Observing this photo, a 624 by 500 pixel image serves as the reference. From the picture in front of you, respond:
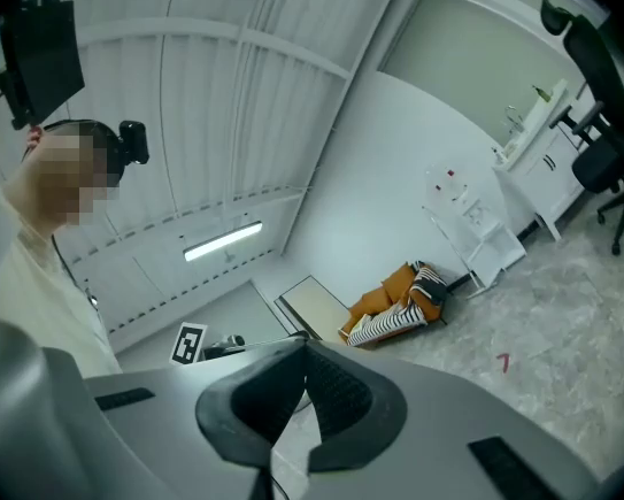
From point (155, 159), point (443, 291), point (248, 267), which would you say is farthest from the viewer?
point (248, 267)

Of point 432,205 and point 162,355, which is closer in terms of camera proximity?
point 432,205

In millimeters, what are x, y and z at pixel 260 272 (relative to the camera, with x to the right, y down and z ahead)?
(-1227, 545, 3991)

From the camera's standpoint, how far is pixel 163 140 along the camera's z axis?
1.10 metres

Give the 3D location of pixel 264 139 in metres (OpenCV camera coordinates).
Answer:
(-0.573, -1.377, 1.919)

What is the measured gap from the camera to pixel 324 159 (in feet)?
8.66

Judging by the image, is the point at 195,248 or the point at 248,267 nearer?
the point at 195,248

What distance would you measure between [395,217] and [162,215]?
2935 millimetres

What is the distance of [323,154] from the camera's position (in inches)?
102.90

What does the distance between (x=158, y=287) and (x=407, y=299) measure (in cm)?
366.6

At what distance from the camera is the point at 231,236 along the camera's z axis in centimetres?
222.7

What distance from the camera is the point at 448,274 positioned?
197.2 cm

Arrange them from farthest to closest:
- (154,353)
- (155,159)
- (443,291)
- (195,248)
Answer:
(154,353) > (195,248) > (443,291) > (155,159)

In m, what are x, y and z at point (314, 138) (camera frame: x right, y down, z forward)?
(0.045, -1.698, 2.401)

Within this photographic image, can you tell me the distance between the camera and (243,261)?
3776mm

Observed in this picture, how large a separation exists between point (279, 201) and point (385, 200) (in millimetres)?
1646

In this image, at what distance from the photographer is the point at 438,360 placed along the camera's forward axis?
119.8 centimetres

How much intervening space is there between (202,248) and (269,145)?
158.8cm

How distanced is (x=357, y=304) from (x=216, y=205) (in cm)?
273.8

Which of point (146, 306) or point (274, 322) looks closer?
point (146, 306)

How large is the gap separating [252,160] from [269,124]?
49.3cm

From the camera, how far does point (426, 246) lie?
207.8 centimetres

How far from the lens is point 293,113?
187.9 cm
